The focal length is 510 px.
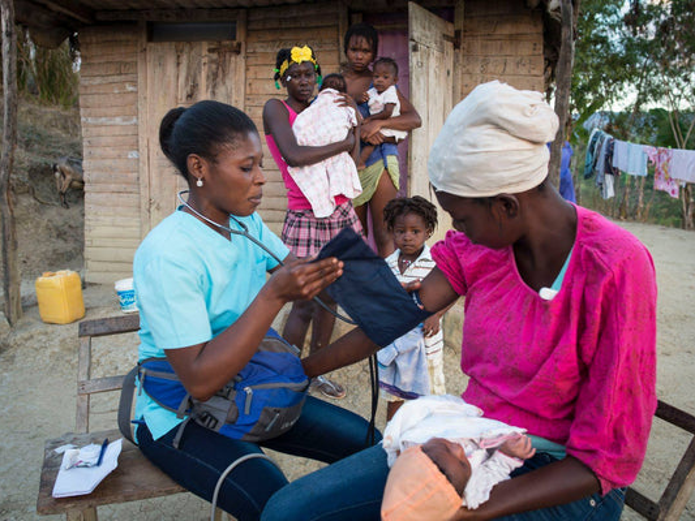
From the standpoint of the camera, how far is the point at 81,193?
406 inches

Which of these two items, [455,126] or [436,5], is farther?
[436,5]

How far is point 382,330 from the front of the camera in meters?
1.79

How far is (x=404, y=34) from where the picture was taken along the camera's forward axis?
575 cm

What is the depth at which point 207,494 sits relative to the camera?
1694 mm

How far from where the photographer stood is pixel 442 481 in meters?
1.13

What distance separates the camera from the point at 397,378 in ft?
10.3

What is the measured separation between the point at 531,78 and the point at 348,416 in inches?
180

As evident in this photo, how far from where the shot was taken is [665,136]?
14394 millimetres

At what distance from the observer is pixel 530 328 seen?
142 cm

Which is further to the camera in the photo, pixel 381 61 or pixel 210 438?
pixel 381 61

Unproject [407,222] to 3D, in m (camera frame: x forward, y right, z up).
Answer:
(3.16, 0.37, 0.24)

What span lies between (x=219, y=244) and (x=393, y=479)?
3.30 feet

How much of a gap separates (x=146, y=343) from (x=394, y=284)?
35.7 inches

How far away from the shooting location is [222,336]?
1.55m

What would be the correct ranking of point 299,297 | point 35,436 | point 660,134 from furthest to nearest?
point 660,134, point 35,436, point 299,297

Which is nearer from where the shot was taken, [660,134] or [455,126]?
[455,126]

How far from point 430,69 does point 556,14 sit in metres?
1.36

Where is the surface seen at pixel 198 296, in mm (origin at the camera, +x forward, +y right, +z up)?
(1601, -467, -113)

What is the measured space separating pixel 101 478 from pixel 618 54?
1645 centimetres

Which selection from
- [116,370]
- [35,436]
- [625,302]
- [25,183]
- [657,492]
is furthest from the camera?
[25,183]

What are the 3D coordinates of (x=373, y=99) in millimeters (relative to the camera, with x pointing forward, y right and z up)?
(4219, 216, 1333)

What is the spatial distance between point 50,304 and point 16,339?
1.49ft
